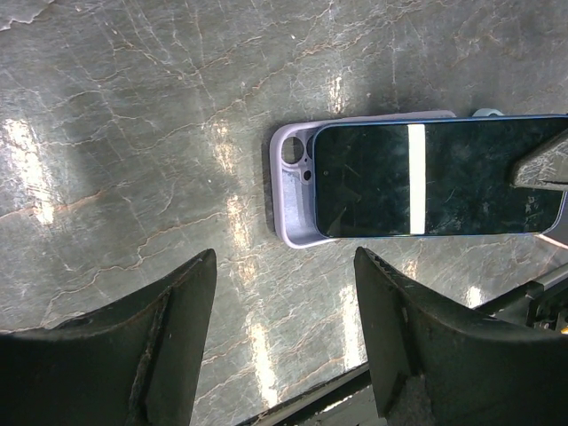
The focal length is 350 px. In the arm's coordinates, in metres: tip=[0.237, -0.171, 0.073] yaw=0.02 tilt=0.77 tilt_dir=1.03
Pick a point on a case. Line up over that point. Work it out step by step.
Case: at (288, 186)
Where the gripper would land: (235, 221)
Offset right in the picture ≈ 0.035 m
Offset up in the picture ≈ 0.018 m
Picture right, in the arm's axes = (cos(yaw), sin(yaw)) = (cos(0.02), sin(0.02)) = (1.000, 0.020)
Picture up, in the arm's axes = (-sin(yaw), cos(yaw)) = (-0.020, 1.000)
Move = offset right · picture right + offset up · picture up = 0.035 · (1.000, 0.020) + 0.018 · (-0.020, 1.000) = (0.035, 0.019) m
New position = tip + move = (0.237, -0.171) + (0.035, 0.019) = (0.272, -0.152) m
Distance to move = √(0.035² + 0.019²) = 0.040 m
Already lined up (within 0.02 m)? 0.040 ≥ 0.02, so no
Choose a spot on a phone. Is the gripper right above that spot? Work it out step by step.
Phone: at (436, 177)
Where the gripper would land: (235, 221)
Offset right in the picture ≈ 0.103 m
Offset up in the picture ≈ 0.026 m
Picture right, in the arm's axes = (cos(yaw), sin(yaw)) = (cos(0.02), sin(0.02)) = (1.000, 0.020)
Picture up, in the arm's axes = (-sin(yaw), cos(yaw)) = (-0.020, 1.000)
Move = offset right · picture right + offset up · picture up = 0.103 · (1.000, 0.020) + 0.026 · (-0.020, 1.000) = (0.102, 0.028) m
New position = tip + move = (0.237, -0.171) + (0.102, 0.028) = (0.339, -0.143) m
Distance to move = √(0.102² + 0.028²) = 0.106 m
Lined up (within 0.02 m)? 0.106 ≥ 0.02, so no
